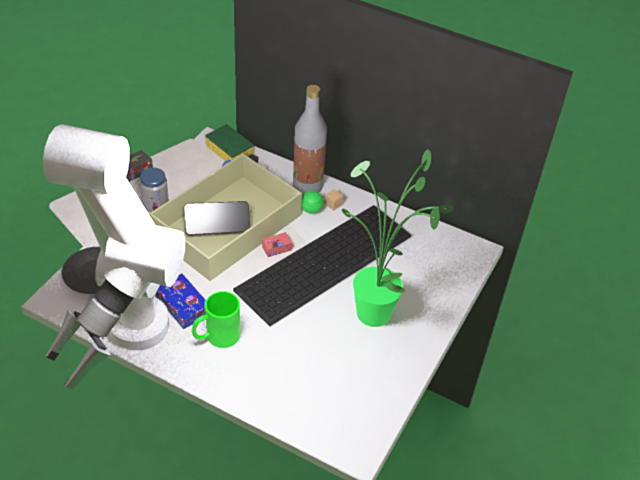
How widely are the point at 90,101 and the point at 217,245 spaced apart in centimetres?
204.0

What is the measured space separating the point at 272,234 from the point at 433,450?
104.8 cm

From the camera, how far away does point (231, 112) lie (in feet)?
12.773

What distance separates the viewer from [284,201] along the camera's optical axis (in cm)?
219.8

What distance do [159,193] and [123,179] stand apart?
0.645 m

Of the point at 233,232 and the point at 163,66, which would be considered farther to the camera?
the point at 163,66

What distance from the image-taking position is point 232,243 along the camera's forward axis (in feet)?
6.613

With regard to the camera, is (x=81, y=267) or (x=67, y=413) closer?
(x=81, y=267)

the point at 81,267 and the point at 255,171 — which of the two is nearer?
the point at 81,267

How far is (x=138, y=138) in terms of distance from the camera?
12.280ft

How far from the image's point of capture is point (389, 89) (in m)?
2.232

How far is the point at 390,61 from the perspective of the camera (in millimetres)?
2176

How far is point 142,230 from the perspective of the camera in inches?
58.73

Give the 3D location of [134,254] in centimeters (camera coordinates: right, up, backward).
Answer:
(-30.7, -2.4, -148.9)

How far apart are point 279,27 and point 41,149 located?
1.736 metres

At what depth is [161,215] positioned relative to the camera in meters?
2.094

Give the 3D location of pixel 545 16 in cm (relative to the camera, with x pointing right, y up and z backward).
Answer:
(114.3, 113.3, -455.7)
